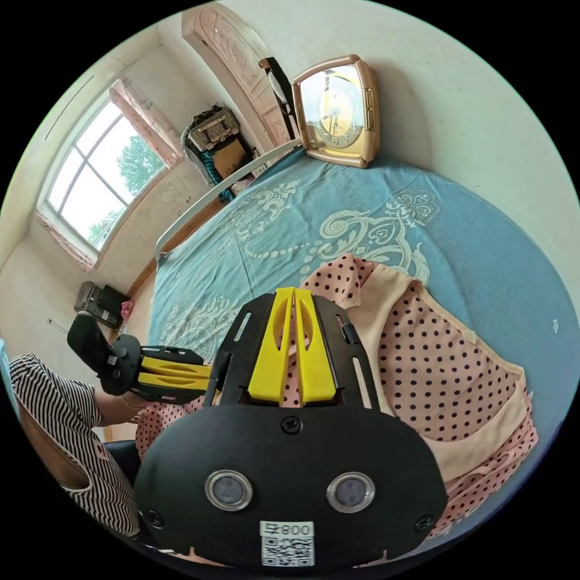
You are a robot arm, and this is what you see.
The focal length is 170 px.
Which is further off, pixel (286,249) or pixel (347,281)?

pixel (286,249)

Give me the direct distance from pixel (251,285) to pixel (396,330). Answer in meters.

around 0.343m

Estimate depth: pixel (207,287). Answer in meters.

around 0.508m

How far off is pixel (156,200) from pixel (286,249), in meters?

around 3.552m

How far does pixel (396,330) lie from the point of view of this shot, in meters?

around 0.232m

Let me know how far beyond pixel (251,285) pixel (156,200) sits along the viewing direction. Answer in meters.

around 1.839m

Compute the norm of the vector from pixel (207,287) to pixel (396,200). Answer in meters.

around 0.611m

Would you say pixel (396,200) lies more than 0.7m from where the camera is? True or false?

false

